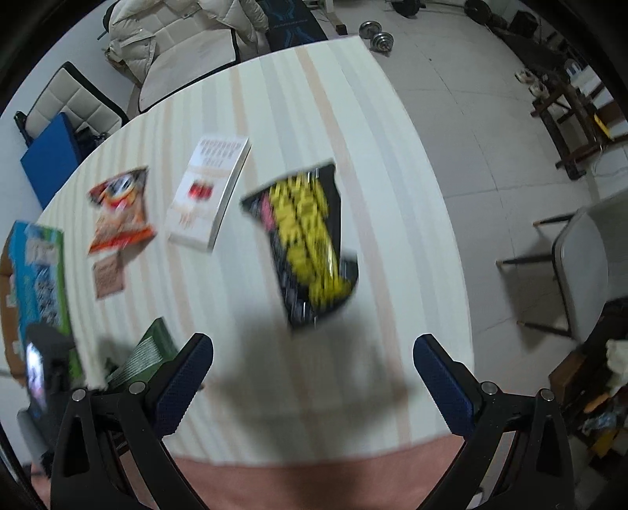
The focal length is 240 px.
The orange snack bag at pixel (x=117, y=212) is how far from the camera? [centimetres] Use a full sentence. Along the camera's viewing axis, the orange snack bag at pixel (x=117, y=212) is 17.7cm out.
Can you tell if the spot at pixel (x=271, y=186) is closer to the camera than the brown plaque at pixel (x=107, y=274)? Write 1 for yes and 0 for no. 1
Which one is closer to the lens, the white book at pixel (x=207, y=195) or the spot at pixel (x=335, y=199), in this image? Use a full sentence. Between the white book at pixel (x=207, y=195) and the spot at pixel (x=335, y=199), the one more in the foreground is the spot at pixel (x=335, y=199).
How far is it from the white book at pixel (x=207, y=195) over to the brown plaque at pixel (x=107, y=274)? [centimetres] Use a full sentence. Measured point to point, the white book at pixel (x=207, y=195) and the brown plaque at pixel (x=107, y=274) are 17.7cm apart.
